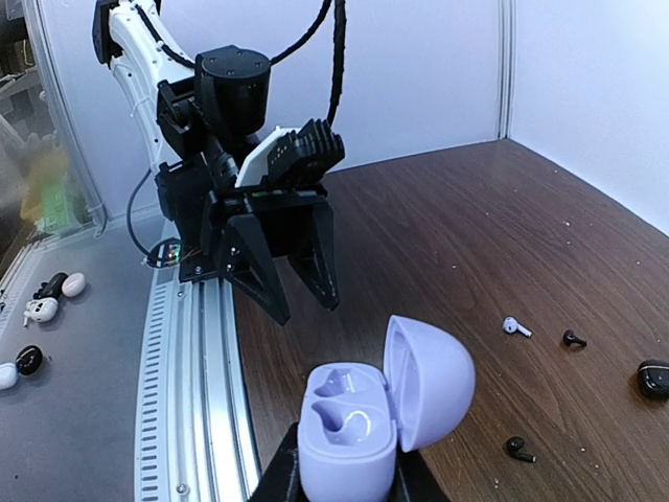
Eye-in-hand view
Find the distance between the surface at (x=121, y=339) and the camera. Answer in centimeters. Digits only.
40.3

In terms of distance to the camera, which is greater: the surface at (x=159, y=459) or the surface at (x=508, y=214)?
surface at (x=508, y=214)

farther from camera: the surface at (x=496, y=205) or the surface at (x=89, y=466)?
surface at (x=496, y=205)

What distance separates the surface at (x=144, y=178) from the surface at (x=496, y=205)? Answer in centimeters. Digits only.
67.0

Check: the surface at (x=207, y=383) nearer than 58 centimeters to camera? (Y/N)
Y.

